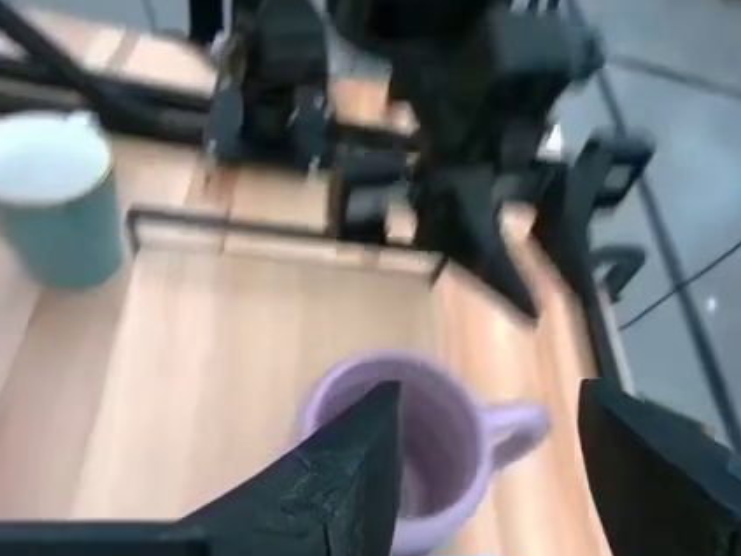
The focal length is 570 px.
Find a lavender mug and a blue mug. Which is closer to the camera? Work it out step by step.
Lavender mug: at (466, 439), depth ≈ 24.9 cm
Blue mug: at (37, 158), depth ≈ 40.9 cm
Depths: 24.9 < 40.9
Closer: lavender mug
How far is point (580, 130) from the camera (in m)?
2.431
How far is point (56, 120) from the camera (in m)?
0.432
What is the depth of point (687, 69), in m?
3.059
